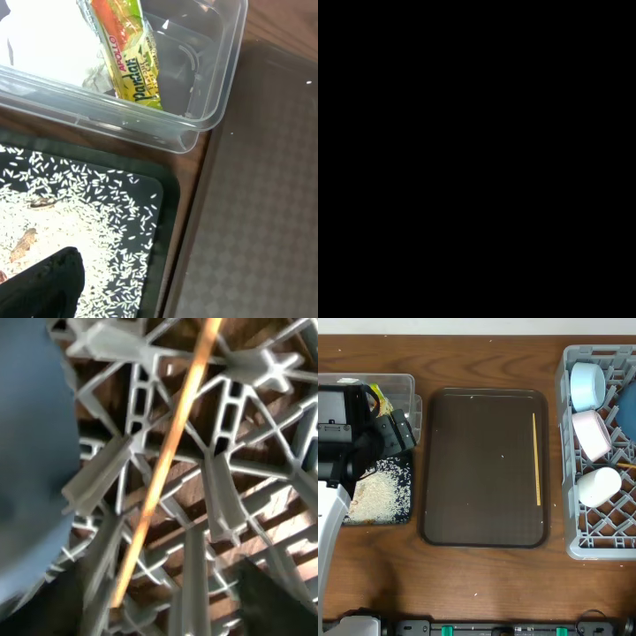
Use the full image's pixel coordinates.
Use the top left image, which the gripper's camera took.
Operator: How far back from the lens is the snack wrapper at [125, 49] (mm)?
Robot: 279
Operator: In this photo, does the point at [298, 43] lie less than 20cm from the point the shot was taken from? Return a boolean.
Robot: False
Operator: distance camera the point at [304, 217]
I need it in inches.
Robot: 12.4
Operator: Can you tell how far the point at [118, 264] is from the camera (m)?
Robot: 0.286
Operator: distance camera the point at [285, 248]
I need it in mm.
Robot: 308
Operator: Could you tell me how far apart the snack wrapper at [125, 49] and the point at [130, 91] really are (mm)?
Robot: 39
